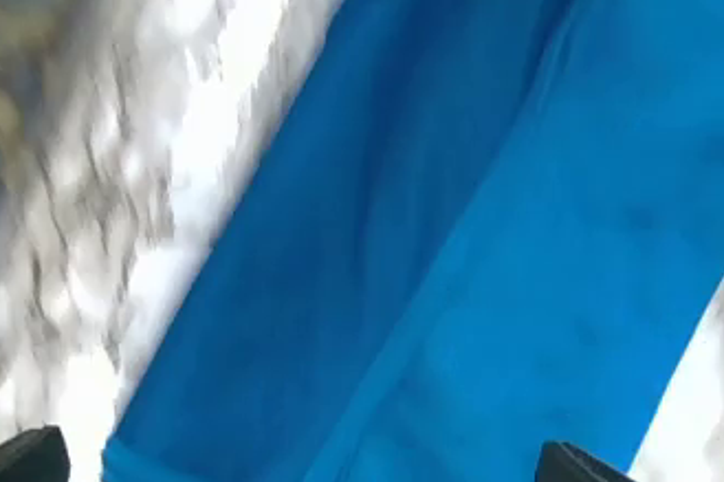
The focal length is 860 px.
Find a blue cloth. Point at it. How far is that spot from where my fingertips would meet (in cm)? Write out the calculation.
Where the fingertips would meet: at (292, 462), depth ≈ 14.9 cm
Blue cloth: at (467, 265), depth ≈ 28.4 cm
Ahead = object depth - fingertip depth = 28.4 - 14.9 = 13.5 cm
Right of the fingertips ≈ 5.2 cm
Down from the fingertips ≈ -4.8 cm
Straight-line distance = sqrt(ahead^2 + right^2 + down^2) = sqrt(13.5^2 + 5.2^2 + (-4.8)^2) = 15.2 cm
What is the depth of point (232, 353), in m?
0.280
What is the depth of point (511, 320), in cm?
28.5
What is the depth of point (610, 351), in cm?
28.9
